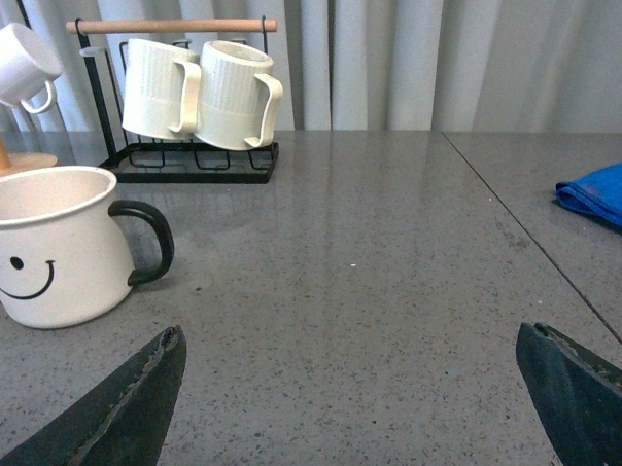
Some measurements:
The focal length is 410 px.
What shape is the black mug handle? The black handle is curved like a letter C.
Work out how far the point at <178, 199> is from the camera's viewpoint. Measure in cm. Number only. 47
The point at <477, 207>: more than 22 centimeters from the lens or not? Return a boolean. True
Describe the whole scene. A speckled grey surface holds a white mug with a smiley face on the left, with a dish rack holding white mugs behind it. A blue cloth lies at the far right, and the wall behind is pale panelling. Two dark gripper fingers show at the bottom corners.
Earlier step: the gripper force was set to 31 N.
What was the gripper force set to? The gripper force was set to 31 N.
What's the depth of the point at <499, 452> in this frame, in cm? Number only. 20
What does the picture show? It shows white mugs, a black rack and a blue cloth on a grey speckled surface, seen between two dark gripper fingers.
